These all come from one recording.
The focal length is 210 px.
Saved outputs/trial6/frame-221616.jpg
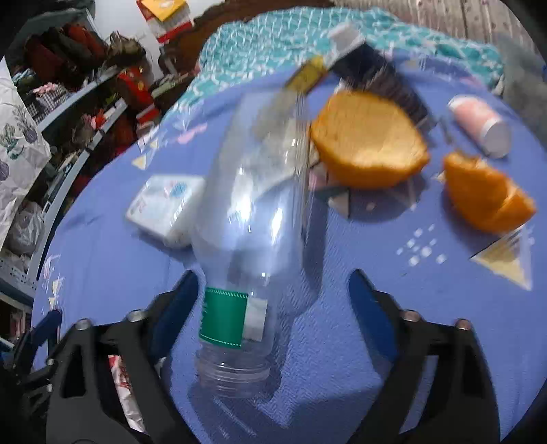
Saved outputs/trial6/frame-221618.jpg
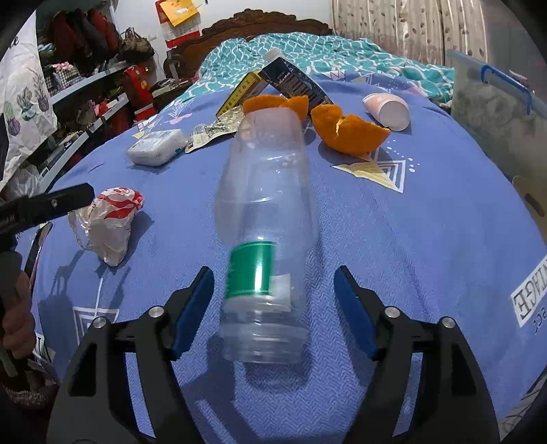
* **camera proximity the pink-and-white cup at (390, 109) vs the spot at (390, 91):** the pink-and-white cup at (390, 109)
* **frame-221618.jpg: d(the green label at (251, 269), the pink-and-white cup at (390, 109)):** 12.1 in
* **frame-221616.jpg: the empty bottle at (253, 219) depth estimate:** 3.9 in
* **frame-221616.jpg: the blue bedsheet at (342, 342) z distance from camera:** 4.1 in
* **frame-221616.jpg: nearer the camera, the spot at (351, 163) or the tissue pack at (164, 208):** the spot at (351, 163)
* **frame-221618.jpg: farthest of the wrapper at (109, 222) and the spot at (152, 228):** the spot at (152, 228)
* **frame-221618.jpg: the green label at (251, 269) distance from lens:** 3.6 in
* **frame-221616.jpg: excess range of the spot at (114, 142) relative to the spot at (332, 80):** 36.8 in
